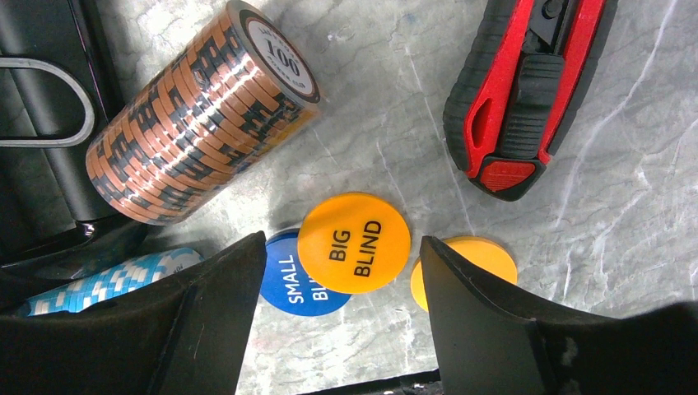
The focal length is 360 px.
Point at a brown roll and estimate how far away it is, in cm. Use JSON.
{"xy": [202, 116], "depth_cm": 9.6}
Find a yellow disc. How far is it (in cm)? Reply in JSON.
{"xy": [489, 257], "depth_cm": 15.7}
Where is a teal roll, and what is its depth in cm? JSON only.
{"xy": [107, 280], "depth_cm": 14.4}
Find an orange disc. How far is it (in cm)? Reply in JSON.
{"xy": [353, 243], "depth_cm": 15.3}
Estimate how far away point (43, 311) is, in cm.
14.4
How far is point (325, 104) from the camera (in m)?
0.133
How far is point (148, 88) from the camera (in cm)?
10.3
